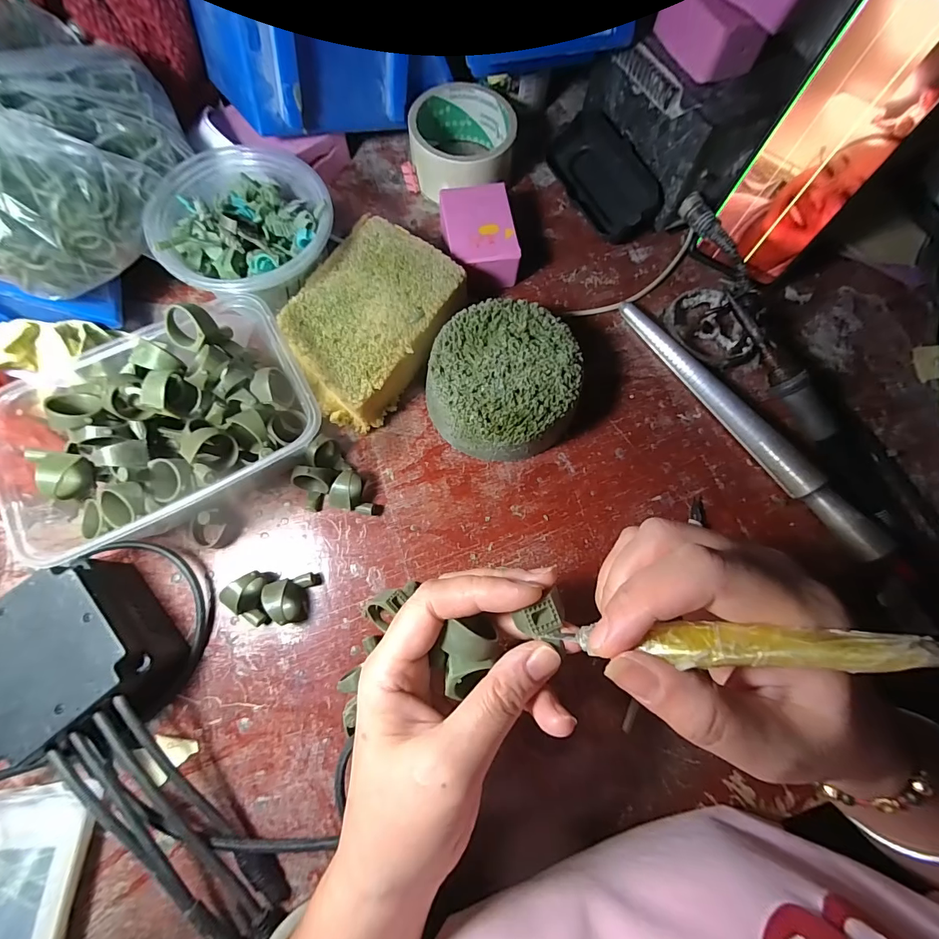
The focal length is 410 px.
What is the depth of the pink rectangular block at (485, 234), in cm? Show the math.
Edges: (500, 182), (500, 286)
Real size ~ 8.3 cm
Apparent size = 286 - 182 = 104 px
Distance from the camera = focal length * real size / apparent size = 410 * 8.3 / 104 = 32.7 cm
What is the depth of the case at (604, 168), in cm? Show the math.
Edges: (564, 127), (647, 229)
Real size ~ 11.0 cm
Apparent size = sqrt((647 - 564)**2 + (229 - 127)**2) = 132 px
Distance from the camera = focal length * real size / apparent size = 410 * 11.0 / 132 = 34.2 cm
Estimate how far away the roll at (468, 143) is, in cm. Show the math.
Edges: (438, 85), (438, 203)
Real size ~ 10.0 cm
Apparent size = 203 - 85 = 118 px
Distance from the camera = focal length * real size / apparent size = 410 * 10.0 / 118 = 34.7 cm
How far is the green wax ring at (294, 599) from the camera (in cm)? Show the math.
Edges: (269, 619), (318, 576)
Real size ~ 4.1 cm
Apparent size = sqrt((318 - 269)**2 + (619 - 576)**2) = 65 px
Distance from the camera = focal length * real size / apparent size = 410 * 4.1 / 65 = 25.9 cm
